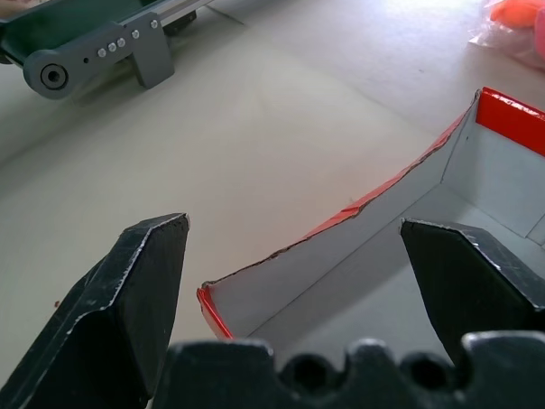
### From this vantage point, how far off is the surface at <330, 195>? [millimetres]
255 millimetres

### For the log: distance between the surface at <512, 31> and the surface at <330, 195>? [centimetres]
24.4 centimetres

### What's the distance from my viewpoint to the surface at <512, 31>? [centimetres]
32.6 centimetres

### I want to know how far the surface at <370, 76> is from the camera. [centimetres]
34.3 centimetres

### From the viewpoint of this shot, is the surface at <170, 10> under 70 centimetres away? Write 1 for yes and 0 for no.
1

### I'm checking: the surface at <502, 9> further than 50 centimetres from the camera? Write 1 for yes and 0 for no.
0

